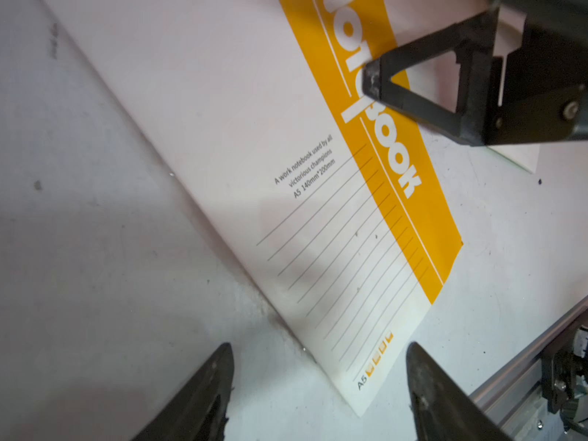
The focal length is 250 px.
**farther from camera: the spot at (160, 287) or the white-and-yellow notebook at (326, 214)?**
the white-and-yellow notebook at (326, 214)

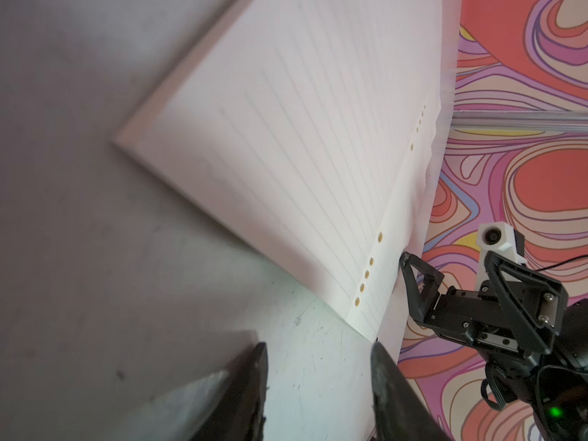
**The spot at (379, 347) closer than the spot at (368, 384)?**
yes

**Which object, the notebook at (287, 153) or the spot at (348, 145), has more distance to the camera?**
the spot at (348, 145)

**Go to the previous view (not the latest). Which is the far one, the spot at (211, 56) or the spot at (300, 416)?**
the spot at (300, 416)

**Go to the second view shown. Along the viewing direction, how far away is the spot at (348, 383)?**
224 millimetres

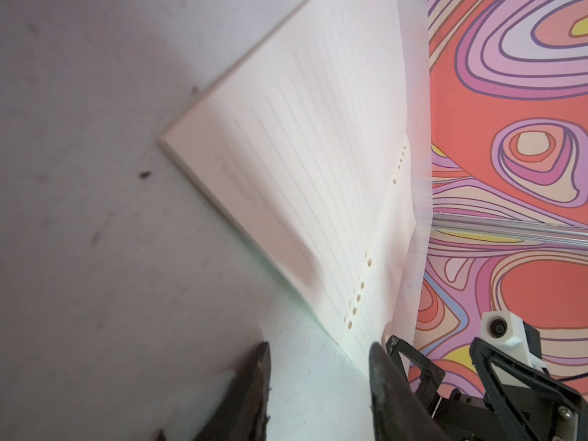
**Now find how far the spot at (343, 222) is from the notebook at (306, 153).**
51 millimetres

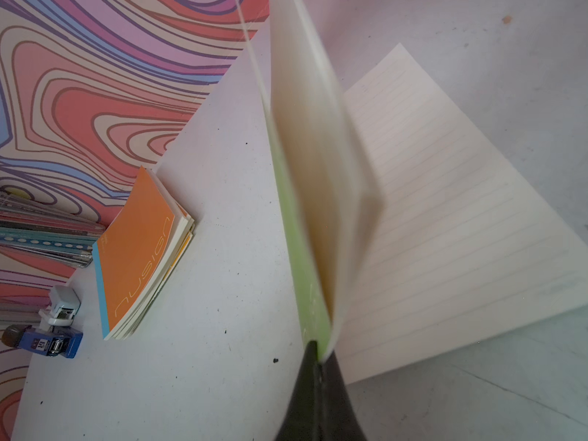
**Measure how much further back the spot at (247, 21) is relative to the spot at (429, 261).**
313 millimetres

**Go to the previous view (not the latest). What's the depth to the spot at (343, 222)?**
138 millimetres

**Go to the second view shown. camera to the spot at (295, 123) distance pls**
78 millimetres

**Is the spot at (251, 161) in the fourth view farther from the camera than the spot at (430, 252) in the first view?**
yes

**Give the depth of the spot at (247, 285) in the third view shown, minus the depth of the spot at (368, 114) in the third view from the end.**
-38 millimetres

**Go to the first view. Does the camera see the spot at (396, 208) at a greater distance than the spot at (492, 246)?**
no

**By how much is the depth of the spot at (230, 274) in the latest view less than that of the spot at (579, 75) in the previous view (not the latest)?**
82 millimetres

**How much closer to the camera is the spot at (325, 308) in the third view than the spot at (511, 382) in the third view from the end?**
125 millimetres

